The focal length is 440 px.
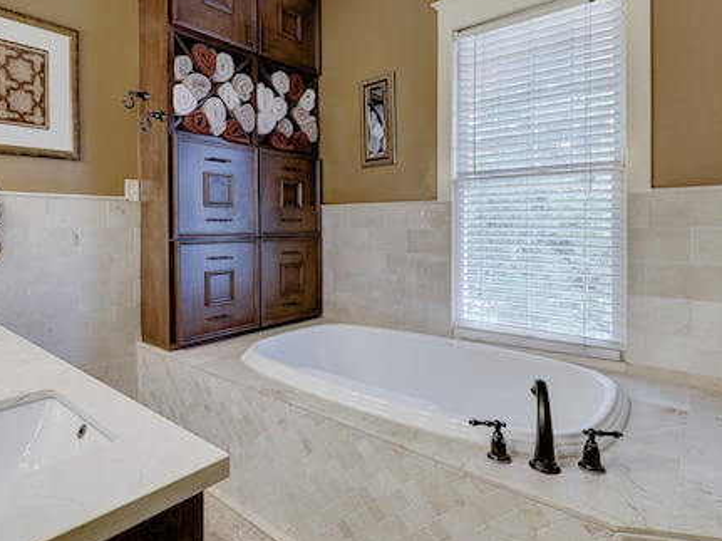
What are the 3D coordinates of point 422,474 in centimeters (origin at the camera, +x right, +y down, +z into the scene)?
(17, 60, 139)

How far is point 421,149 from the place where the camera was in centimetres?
265

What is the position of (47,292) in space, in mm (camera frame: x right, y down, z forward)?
(-1568, 109, 2046)

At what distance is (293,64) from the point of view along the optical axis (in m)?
2.86

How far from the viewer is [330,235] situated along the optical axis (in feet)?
10.2

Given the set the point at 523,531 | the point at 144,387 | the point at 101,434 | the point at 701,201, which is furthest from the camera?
the point at 144,387

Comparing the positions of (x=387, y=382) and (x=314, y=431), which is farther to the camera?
(x=387, y=382)

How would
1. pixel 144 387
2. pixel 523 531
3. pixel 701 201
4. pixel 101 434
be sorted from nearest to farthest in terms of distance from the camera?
pixel 101 434 → pixel 523 531 → pixel 701 201 → pixel 144 387

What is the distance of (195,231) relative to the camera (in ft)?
7.69

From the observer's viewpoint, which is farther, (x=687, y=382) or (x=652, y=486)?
(x=687, y=382)

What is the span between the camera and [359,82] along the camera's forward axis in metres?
2.87

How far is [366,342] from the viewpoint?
2750 millimetres

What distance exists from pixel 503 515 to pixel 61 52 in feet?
8.75

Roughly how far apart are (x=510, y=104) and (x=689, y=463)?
5.54 feet

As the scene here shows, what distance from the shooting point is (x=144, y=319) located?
7.99ft

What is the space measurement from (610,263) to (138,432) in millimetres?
2066

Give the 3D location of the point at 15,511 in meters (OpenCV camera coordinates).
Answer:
(-0.50, 0.35, 0.62)

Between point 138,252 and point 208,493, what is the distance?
1316mm

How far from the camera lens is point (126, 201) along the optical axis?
7.62 ft

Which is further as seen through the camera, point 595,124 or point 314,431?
point 595,124

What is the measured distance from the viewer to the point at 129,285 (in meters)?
2.39

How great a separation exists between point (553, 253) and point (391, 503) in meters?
1.44

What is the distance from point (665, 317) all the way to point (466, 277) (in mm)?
882
